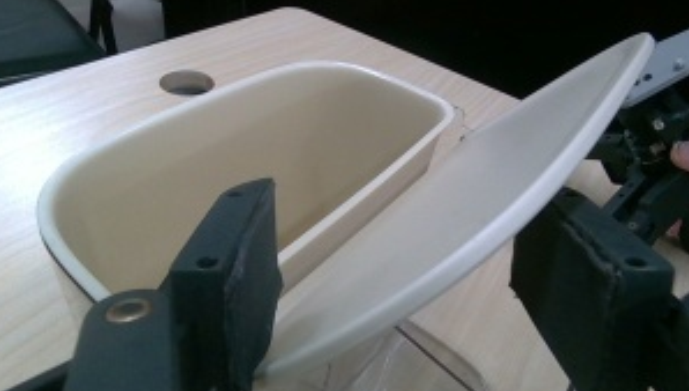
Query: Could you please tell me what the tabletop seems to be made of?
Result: Light wood or wood-effect laminate
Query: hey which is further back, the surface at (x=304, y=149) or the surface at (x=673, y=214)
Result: The surface at (x=673, y=214)
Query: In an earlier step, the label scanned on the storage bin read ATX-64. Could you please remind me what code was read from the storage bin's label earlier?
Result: ATX-64
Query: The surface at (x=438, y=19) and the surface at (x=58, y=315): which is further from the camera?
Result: The surface at (x=438, y=19)
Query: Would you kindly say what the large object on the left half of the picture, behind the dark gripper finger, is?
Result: It is an open, empty cream-coloured container with rounded corners.
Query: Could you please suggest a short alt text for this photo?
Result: Robot gripper near cream tub and plate
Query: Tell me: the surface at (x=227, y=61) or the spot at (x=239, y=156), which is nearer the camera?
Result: The spot at (x=239, y=156)
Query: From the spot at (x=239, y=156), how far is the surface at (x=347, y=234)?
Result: 7.2 cm
